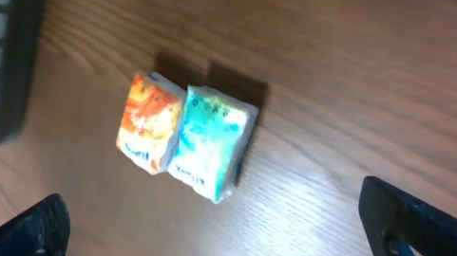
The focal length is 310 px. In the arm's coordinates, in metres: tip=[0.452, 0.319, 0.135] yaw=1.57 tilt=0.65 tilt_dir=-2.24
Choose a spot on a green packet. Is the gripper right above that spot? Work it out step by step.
Green packet: pixel (218, 120)
Where the gripper would land: (308, 143)
Error right in the image ≈ -0.053 m
Error up in the image ≈ 0.015 m
Image right, in the arm's axes = (cos(yaw), sin(yaw)) = (cos(1.57), sin(1.57)) = (0.001, 1.000)
Image up, in the arm's axes = (-sin(yaw), cos(yaw)) = (-1.000, 0.001)
Move = error right × image right + error up × image up = -0.053 × (0.001, 1.000) + 0.015 × (-1.000, 0.001) = (-0.015, -0.053) m
New position = tip + move = (0.452, 0.319) + (-0.015, -0.053) = (0.437, 0.266) m
Length of the move = √((-0.015)² + (-0.053)²) = 0.055 m
Lined up (within 0.02 m)? 0.055 ≥ 0.02, so no
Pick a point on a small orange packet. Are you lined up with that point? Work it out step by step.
Small orange packet: pixel (148, 131)
Where the gripper would land: (308, 143)
Error right in the image ≈ -0.119 m
Error up in the image ≈ 0.003 m
Image right, in the arm's axes = (cos(yaw), sin(yaw)) = (cos(1.57), sin(1.57)) = (0.001, 1.000)
Image up, in the arm's axes = (-sin(yaw), cos(yaw)) = (-1.000, 0.001)
Move = error right × image right + error up × image up = -0.119 × (0.001, 1.000) + 0.003 × (-1.000, 0.001) = (-0.003, -0.119) m
New position = tip + move = (0.452, 0.319) + (-0.003, -0.119) = (0.449, 0.200) m
Length of the move = √((-0.003)² + (-0.119)²) = 0.119 m
Lined up (within 0.02 m)? 0.119 ≥ 0.02, so no
